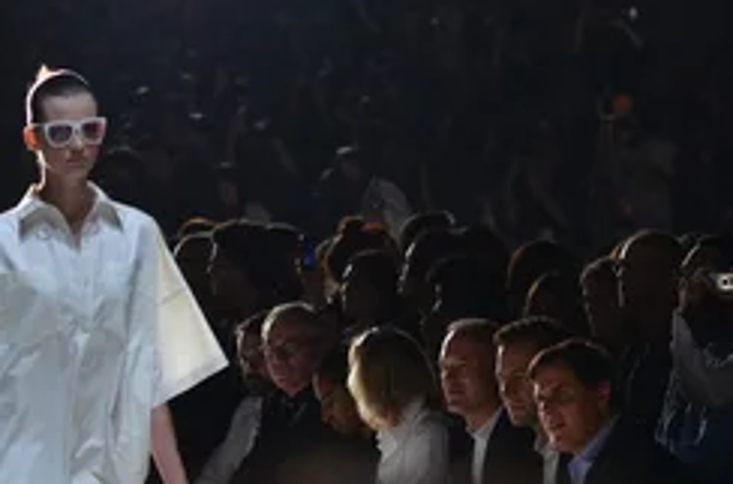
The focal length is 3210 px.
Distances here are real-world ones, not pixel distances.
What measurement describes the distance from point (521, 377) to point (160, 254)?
2.84 feet

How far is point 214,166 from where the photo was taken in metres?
17.5

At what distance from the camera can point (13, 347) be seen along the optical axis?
23.3 feet

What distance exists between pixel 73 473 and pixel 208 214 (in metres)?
8.52

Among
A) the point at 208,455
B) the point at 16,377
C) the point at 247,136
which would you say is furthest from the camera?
the point at 247,136

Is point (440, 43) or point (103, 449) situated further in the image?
point (440, 43)

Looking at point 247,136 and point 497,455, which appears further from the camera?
point 247,136

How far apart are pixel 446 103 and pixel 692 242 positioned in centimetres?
1139

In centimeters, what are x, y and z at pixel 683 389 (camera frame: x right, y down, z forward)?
(82, 38, 826)

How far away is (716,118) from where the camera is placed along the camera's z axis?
21.0 meters

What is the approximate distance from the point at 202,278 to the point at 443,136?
33.6 ft

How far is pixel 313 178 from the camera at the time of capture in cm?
1979

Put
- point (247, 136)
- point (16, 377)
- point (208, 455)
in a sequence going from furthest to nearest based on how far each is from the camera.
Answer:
point (247, 136), point (208, 455), point (16, 377)

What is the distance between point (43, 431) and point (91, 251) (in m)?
0.42

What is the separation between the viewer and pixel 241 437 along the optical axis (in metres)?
8.77

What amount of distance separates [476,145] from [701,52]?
4601 millimetres

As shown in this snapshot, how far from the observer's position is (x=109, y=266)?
717cm

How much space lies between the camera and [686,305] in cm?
835

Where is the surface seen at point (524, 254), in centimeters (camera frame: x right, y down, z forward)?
(48, 4, 984)

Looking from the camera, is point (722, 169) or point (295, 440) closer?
point (295, 440)

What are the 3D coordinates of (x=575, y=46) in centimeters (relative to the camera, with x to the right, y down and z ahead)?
(144, -135, 2216)

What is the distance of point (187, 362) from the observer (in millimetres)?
7275

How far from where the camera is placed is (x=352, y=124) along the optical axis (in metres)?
20.2
